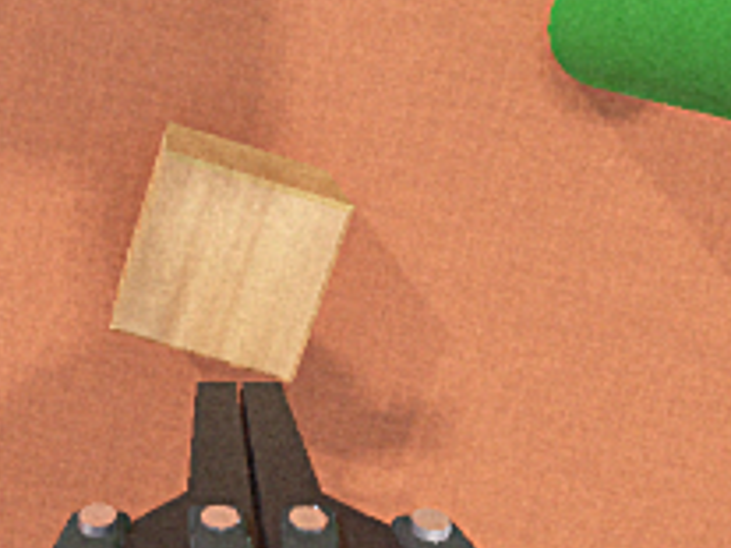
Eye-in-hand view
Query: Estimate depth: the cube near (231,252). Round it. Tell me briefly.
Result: 6 inches.
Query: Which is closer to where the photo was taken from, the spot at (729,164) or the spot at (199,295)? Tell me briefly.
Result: That would be the spot at (199,295).
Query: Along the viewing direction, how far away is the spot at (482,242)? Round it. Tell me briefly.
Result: Depth: 8 inches.
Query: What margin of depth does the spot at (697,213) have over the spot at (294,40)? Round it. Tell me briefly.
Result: Approximately 1 inch.
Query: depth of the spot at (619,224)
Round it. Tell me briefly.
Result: 8 inches, roughly.
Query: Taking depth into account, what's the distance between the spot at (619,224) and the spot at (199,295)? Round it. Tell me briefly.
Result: Close to 4 inches.
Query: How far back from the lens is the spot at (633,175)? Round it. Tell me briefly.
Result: It's roughly 8 inches from the lens.
